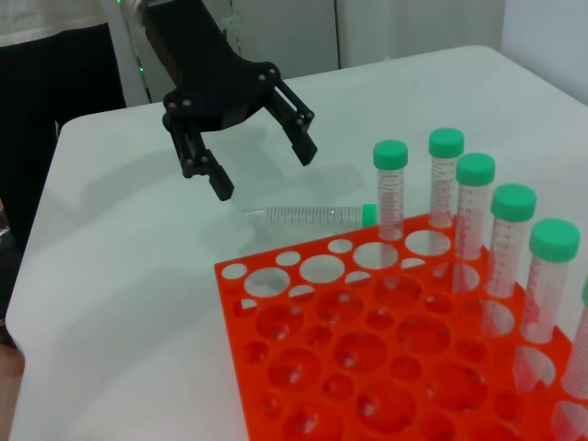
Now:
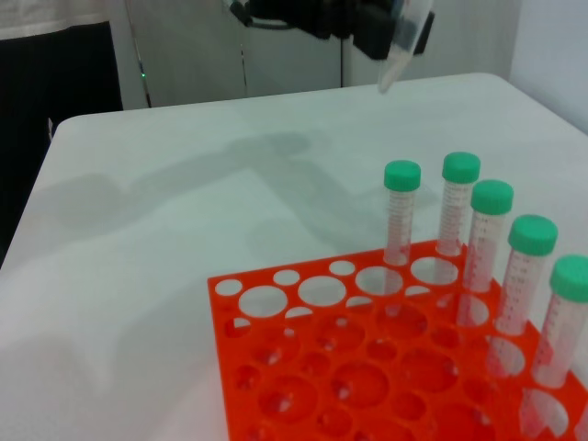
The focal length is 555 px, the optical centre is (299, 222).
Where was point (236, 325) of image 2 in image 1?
[244, 306]
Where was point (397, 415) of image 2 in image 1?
[396, 377]
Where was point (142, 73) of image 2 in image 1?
[140, 68]
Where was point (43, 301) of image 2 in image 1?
[61, 297]
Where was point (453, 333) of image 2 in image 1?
[446, 300]
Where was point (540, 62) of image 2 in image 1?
[528, 30]
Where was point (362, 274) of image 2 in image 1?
[359, 250]
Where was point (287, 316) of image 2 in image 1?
[290, 295]
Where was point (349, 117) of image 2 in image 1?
[343, 99]
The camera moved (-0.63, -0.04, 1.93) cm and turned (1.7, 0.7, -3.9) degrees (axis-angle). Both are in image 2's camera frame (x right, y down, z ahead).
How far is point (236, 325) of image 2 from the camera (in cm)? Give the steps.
In image 1: (244, 306)
Lens distortion: small
Corrected for the turn = (244, 306) rotated by (-1.7, -0.7, 3.9) degrees = (231, 319)
Shift in y = 319 - 325 = -6 px, too small to triangulate
Depth by eye ≈ 33.7 cm
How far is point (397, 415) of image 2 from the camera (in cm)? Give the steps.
In image 1: (396, 377)
Lens distortion: small
Corrected for the turn = (396, 377) rotated by (-1.7, -0.7, 3.9) degrees = (378, 401)
Shift in x = 378 - 397 = -19 px
Pixels from centre = 378 - 299 = 79 px
Depth = (focal length · move right - pixels from centre · move ahead) / shift = (555 · (-0.63) - 79 · 1.93) / (-19) = (-349.65 - 152.47) / (-19) = -502.12 / (-19) = 26.4 cm
